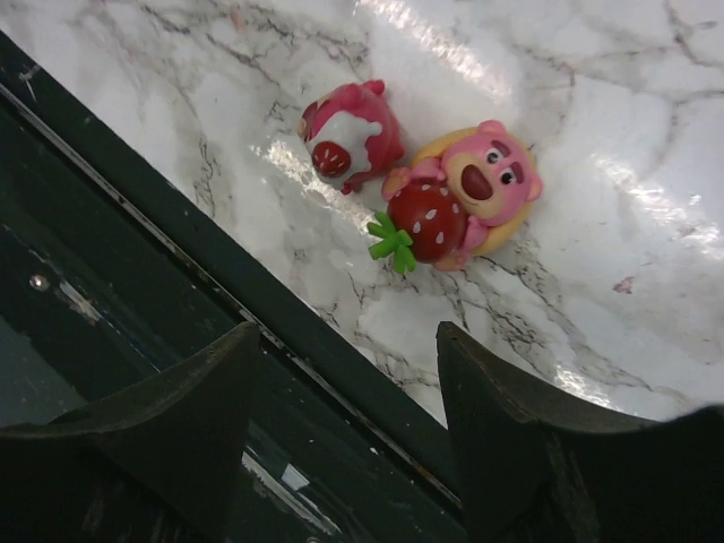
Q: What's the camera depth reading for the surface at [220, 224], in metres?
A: Roughly 0.24m.
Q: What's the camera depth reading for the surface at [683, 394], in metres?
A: Roughly 0.19m.
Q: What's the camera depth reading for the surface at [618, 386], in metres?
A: Roughly 0.20m.
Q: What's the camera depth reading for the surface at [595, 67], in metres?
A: Roughly 0.18m.
